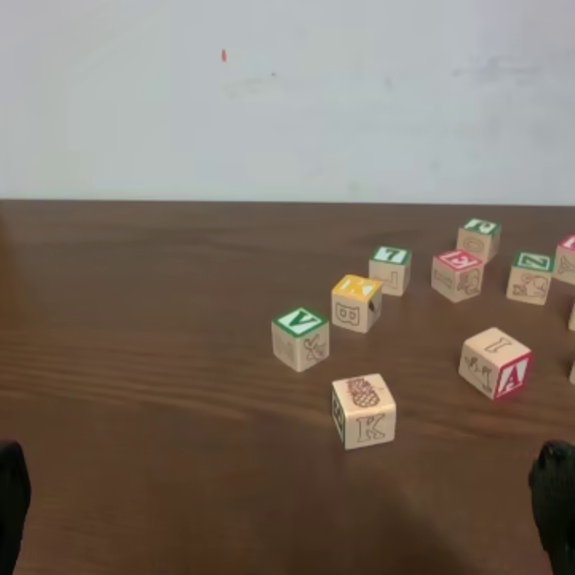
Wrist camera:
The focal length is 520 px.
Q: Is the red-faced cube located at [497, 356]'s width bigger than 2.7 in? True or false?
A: False
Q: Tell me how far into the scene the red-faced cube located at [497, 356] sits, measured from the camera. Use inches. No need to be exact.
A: About 13 in.
